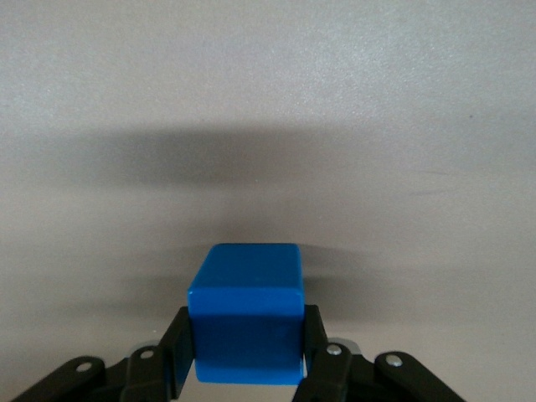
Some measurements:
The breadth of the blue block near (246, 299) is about 4.9 centimeters.
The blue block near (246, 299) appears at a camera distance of 13.8 centimeters.
